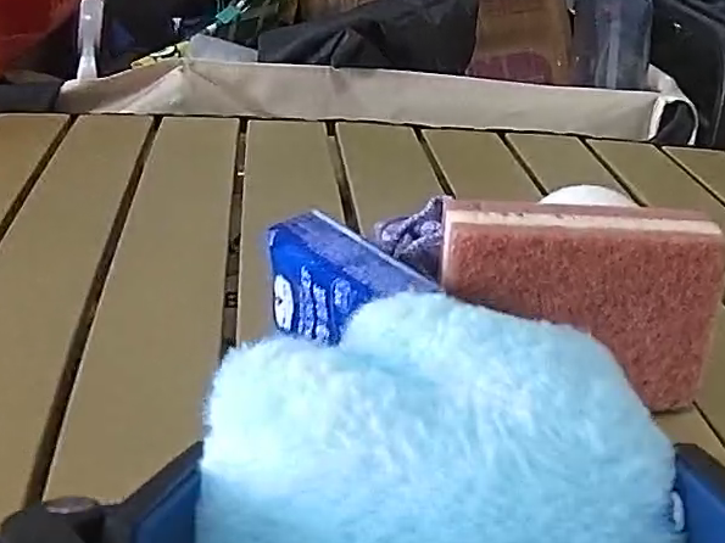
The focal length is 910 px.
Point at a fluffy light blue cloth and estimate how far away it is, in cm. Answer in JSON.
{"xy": [433, 497], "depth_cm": 12.0}
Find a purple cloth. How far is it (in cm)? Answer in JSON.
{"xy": [414, 235], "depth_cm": 33.8}
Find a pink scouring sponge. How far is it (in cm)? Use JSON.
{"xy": [585, 290], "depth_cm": 30.8}
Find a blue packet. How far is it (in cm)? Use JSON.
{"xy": [323, 284], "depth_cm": 30.4}
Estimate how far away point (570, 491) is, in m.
0.123
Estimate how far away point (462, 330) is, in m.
0.148
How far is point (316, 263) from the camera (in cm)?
30.7
